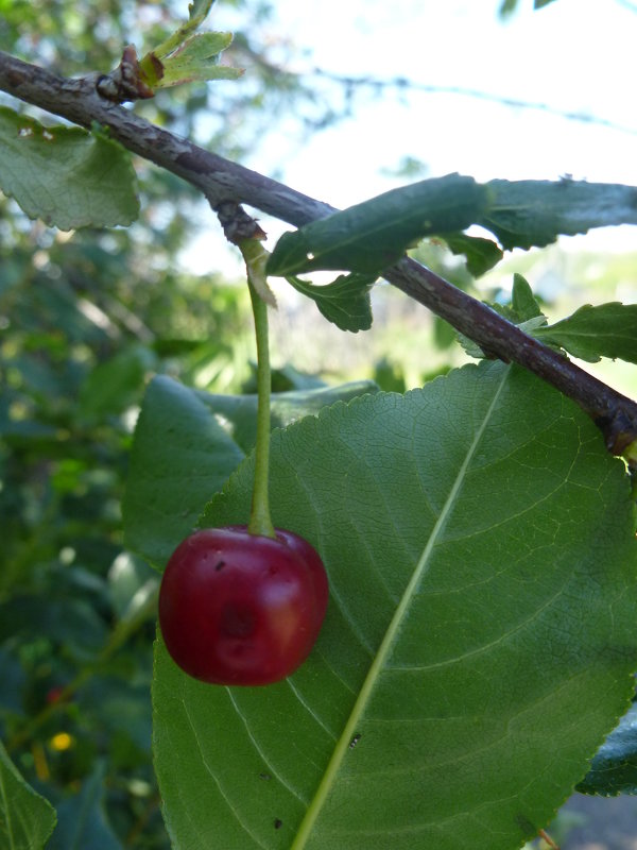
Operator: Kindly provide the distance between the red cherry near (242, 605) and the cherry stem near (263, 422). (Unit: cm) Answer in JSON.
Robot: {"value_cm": 1.9}
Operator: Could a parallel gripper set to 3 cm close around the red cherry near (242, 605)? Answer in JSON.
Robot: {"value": true}
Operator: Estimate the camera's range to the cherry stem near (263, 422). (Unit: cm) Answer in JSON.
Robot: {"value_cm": 12.8}
